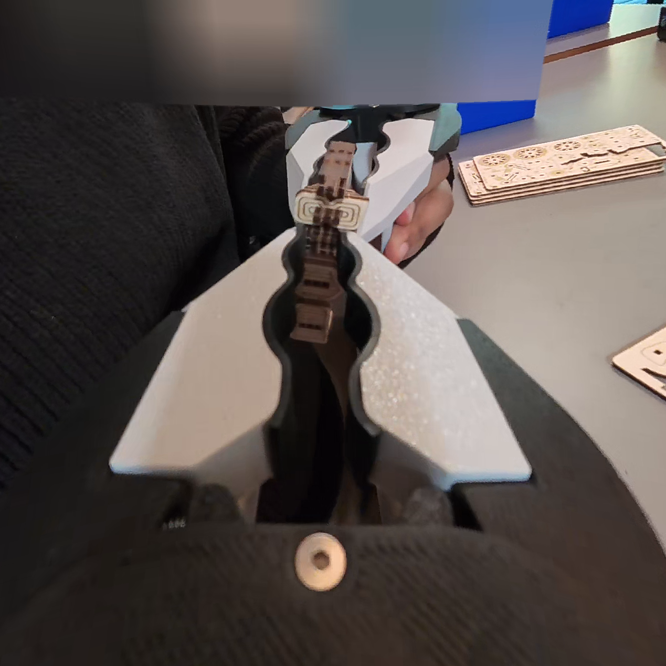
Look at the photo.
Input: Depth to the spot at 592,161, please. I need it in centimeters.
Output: 39.5 centimeters
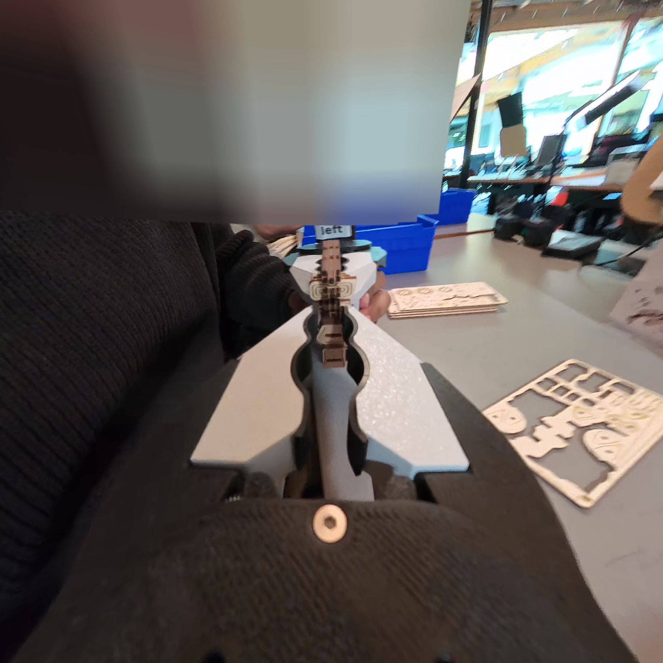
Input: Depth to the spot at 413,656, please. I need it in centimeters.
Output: 3.7 centimeters
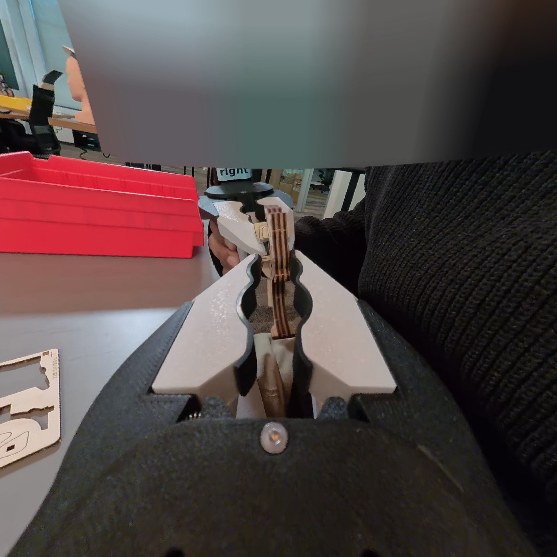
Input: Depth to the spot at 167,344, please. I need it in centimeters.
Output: 7.6 centimeters
